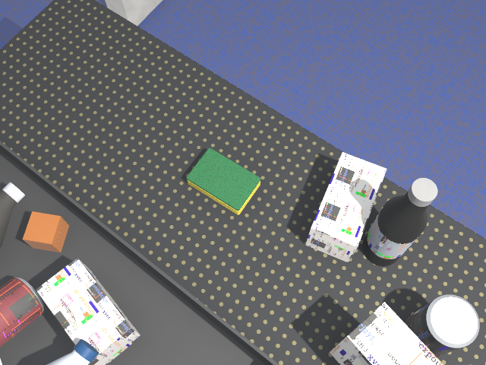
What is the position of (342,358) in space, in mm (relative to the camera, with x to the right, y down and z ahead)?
(134, 238, 755)

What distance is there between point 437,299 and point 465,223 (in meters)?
1.26

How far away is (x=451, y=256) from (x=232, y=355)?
1.195 feet

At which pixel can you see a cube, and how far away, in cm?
[45, 232], 82.6 cm

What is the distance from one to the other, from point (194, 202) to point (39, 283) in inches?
10.36

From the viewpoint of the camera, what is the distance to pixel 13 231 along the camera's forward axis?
2.867 ft

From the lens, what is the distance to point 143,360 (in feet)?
2.61

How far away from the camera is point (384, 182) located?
2.963ft

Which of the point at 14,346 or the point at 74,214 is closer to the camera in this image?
the point at 14,346

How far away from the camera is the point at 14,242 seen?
867 millimetres

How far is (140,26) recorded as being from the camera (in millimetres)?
2211

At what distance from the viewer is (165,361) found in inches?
31.24

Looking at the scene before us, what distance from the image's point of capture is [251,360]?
793 millimetres

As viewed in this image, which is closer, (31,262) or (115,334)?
(115,334)

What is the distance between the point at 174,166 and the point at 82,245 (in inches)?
7.53

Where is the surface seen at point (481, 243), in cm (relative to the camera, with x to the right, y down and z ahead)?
(36.8, 9.5, 86.1)

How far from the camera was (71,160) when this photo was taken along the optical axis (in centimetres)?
92.6

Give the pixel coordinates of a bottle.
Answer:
(399, 223)

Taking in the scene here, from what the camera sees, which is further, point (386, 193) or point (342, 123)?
point (342, 123)
